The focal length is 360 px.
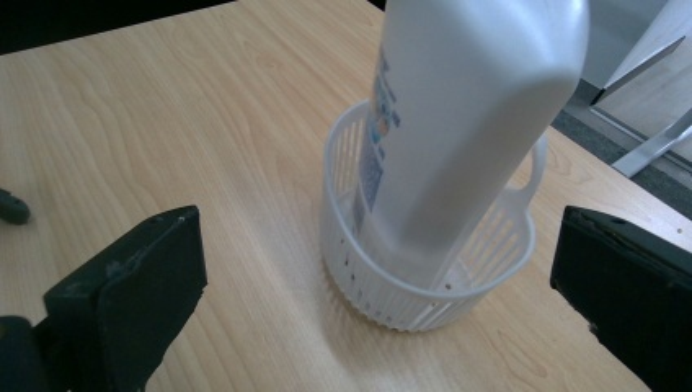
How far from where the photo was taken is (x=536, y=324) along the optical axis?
0.244 meters

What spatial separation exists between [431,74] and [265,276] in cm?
18.9

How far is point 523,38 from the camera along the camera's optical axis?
8.9 cm

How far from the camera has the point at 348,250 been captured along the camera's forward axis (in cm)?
18.3

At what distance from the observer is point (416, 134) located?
0.424 feet

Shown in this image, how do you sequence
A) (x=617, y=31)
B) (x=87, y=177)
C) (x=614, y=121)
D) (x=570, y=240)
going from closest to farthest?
(x=570, y=240) < (x=87, y=177) < (x=617, y=31) < (x=614, y=121)

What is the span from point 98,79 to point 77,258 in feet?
0.729

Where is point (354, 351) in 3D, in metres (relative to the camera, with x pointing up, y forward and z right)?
(-0.099, 0.225, 0.007)

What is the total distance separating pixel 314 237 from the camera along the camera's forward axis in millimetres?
274

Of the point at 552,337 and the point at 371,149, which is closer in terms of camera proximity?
the point at 371,149

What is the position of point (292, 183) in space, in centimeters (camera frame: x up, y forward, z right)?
(1.1, 30.5, -4.4)

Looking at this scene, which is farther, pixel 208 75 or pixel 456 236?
pixel 208 75

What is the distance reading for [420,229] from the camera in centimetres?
15.9

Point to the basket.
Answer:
(408,283)

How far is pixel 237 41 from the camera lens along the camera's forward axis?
1.425ft

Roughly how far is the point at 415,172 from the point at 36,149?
350 millimetres

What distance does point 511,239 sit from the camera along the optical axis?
19.1 cm

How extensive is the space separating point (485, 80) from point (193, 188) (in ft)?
0.854
